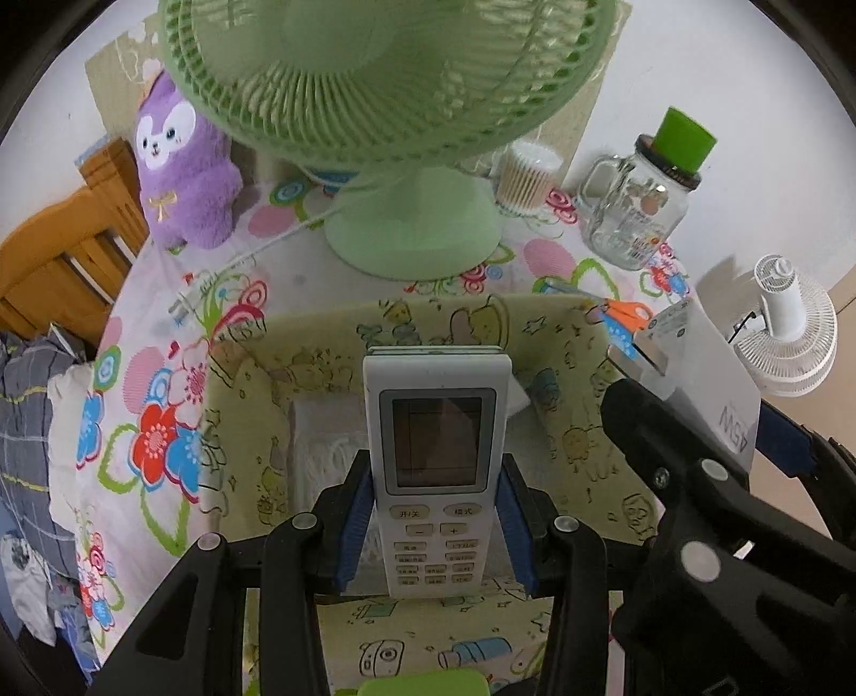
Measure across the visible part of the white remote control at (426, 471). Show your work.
True span ≈ 4.3 cm
Endpoints: (372, 472), (499, 470)
Span in the image = √((499 − 372)² + (472 − 470)²) = 127 px
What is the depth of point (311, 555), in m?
0.067
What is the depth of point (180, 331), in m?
0.236
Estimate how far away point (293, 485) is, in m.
0.183
